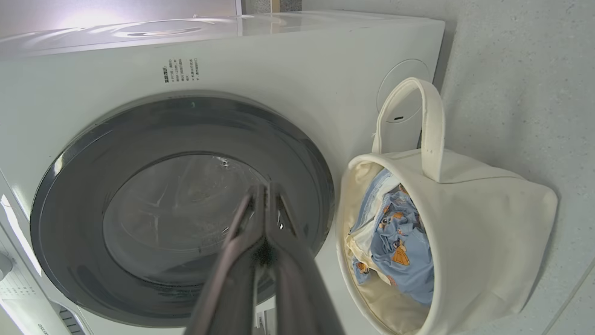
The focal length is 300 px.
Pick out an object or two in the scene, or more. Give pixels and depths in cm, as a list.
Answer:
- basket [485,247]: 39.5 cm
- door [63,222]: 39.4 cm

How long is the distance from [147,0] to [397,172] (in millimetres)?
1058

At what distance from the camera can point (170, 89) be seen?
0.378m

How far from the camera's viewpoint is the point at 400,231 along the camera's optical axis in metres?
0.454

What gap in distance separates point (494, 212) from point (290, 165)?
274 mm

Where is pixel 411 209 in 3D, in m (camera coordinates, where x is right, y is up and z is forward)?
(0.172, -0.064, 0.480)

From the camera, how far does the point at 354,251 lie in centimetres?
57.4

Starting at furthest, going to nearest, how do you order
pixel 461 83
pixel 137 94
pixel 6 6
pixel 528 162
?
1. pixel 6 6
2. pixel 461 83
3. pixel 528 162
4. pixel 137 94

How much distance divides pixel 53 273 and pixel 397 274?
0.520m

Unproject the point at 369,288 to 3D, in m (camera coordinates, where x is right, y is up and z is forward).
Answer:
(0.131, -0.224, 0.581)

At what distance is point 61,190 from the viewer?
36.3 centimetres

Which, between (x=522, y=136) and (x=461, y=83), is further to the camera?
(x=461, y=83)

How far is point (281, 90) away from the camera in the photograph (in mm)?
440

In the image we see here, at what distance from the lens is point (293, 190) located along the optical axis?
19.57 inches

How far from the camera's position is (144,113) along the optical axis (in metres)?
0.350

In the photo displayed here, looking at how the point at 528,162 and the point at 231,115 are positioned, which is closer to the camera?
the point at 231,115

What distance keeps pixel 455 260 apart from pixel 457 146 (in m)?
0.255

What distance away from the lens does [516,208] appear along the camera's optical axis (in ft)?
1.318
